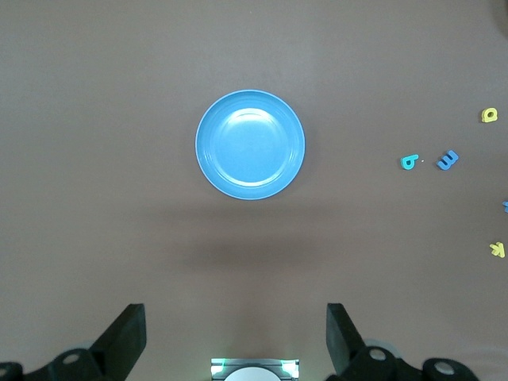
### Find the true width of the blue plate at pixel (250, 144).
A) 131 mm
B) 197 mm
B)

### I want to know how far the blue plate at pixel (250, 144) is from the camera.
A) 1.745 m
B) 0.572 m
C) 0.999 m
B)

